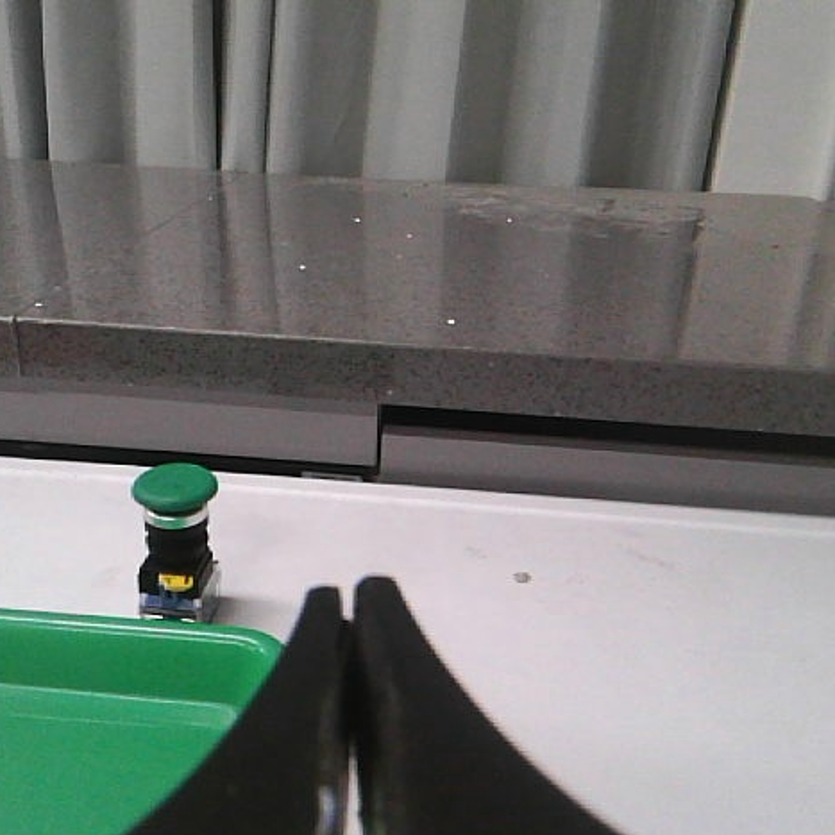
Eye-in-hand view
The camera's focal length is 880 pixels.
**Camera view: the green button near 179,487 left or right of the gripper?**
left

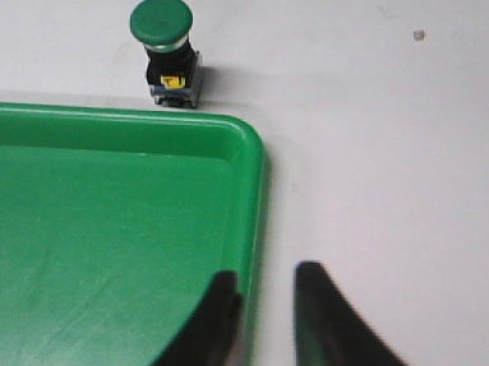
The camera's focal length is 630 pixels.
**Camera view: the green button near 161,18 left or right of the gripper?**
left

